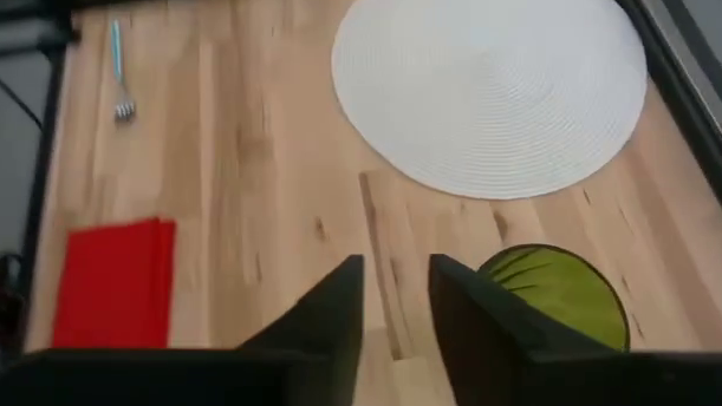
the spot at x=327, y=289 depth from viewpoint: 0.08 m
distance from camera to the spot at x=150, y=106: 0.47 m
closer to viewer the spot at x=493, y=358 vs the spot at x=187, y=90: the spot at x=493, y=358
